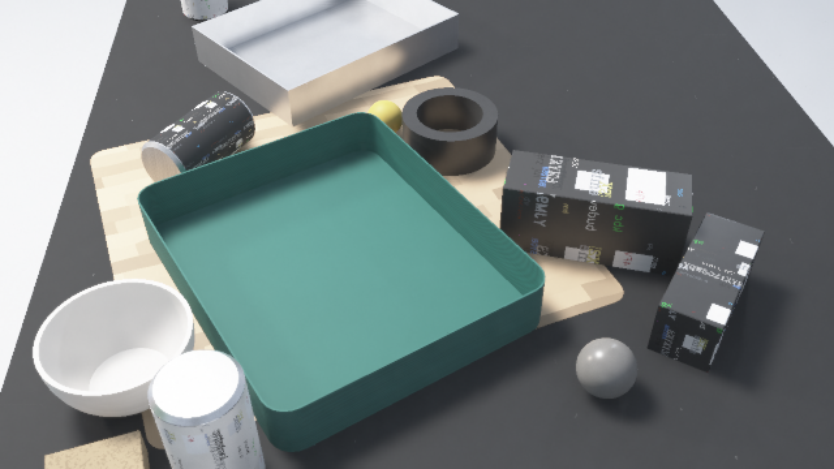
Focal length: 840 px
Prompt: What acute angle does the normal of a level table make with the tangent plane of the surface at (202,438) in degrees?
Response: 0 deg

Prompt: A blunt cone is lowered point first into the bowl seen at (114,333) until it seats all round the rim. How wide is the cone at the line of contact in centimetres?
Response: 11.8cm

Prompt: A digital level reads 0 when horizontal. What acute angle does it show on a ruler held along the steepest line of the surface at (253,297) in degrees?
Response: 0 deg

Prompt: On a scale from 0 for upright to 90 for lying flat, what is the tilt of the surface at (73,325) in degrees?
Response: 14 deg

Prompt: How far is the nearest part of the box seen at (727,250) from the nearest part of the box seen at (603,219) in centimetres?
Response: 0.6cm

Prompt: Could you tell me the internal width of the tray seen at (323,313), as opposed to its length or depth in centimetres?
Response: 27.3cm

